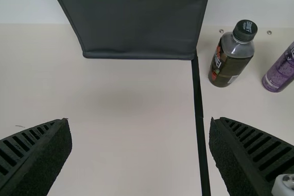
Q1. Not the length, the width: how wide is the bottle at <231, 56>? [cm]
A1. about 7.4 centimetres

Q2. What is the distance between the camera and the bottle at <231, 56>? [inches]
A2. about 15.9 inches

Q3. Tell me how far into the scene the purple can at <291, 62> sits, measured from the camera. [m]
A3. about 0.416 metres

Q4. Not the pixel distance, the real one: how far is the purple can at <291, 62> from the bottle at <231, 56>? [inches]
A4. about 5.1 inches

